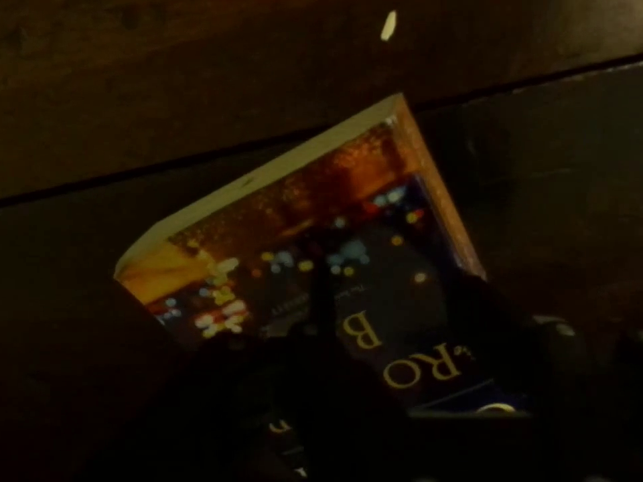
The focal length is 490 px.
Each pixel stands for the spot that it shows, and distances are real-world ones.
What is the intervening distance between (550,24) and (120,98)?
13.9 cm

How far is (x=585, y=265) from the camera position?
18.4 cm

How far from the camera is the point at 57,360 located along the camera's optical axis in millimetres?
222

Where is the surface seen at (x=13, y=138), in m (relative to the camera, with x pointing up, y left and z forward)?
(0.037, 0.112, 0.176)

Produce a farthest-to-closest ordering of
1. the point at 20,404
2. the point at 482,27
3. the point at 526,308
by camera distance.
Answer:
1. the point at 20,404
2. the point at 526,308
3. the point at 482,27

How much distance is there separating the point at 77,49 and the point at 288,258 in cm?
9.8

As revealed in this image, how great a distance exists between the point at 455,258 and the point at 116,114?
0.125 metres

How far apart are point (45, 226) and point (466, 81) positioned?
0.540 ft

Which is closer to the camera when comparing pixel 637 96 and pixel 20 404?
pixel 637 96

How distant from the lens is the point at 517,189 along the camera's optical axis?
0.565ft

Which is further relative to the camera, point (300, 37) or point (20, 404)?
point (20, 404)

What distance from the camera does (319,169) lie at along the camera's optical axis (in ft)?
0.487

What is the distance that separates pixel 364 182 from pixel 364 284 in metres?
0.035

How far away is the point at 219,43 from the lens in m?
0.157

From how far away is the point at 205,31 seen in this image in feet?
0.511

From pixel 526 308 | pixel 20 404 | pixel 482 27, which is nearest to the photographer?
pixel 482 27

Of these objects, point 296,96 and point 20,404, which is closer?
point 296,96

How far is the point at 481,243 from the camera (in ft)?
0.599

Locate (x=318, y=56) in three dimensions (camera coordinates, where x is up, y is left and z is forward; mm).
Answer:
(59, 1, 157)

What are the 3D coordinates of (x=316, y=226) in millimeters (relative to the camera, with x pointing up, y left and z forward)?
(5, 2, 156)

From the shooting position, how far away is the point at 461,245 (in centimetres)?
15.8

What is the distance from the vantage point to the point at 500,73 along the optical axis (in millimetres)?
156

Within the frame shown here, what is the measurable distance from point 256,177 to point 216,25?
4.9 cm
